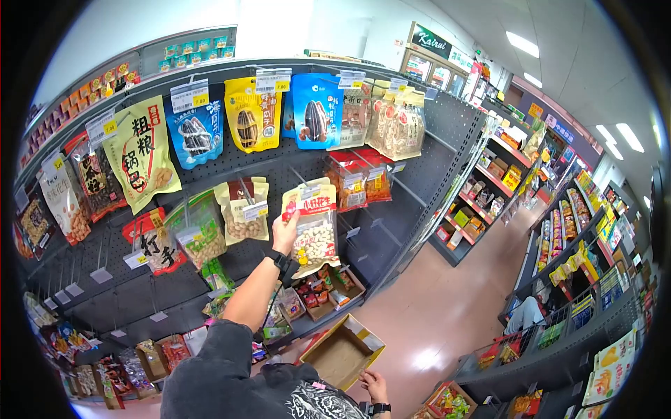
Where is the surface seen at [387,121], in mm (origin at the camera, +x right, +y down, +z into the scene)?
(161, -321, 671)

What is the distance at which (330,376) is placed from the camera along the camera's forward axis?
0.866m

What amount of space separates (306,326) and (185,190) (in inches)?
45.19

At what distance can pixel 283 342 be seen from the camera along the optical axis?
45.26 inches

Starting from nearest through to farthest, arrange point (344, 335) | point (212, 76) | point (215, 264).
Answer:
1. point (212, 76)
2. point (215, 264)
3. point (344, 335)

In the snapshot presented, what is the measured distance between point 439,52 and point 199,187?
2.872 meters

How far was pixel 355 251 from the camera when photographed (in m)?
1.478

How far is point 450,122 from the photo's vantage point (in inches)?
27.92

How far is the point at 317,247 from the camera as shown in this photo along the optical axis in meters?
0.600

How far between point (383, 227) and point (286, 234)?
0.761 metres

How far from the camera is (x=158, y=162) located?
1.129ft

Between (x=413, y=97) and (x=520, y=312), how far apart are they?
2.113 meters

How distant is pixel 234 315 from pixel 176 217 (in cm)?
32.5

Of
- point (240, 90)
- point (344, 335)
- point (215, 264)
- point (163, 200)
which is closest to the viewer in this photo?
point (240, 90)

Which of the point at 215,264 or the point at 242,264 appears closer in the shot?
the point at 215,264

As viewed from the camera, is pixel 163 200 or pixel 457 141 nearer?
pixel 163 200

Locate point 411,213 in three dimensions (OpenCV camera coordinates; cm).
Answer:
(34.7, -1.2, 101.5)

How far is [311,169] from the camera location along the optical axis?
79.2 centimetres

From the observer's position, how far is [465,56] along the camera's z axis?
222.6cm

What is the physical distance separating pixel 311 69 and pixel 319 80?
0.171 feet

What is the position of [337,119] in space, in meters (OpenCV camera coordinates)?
(-0.008, -0.266, 0.553)

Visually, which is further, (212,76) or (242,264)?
(242,264)

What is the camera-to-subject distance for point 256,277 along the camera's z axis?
45.0 centimetres
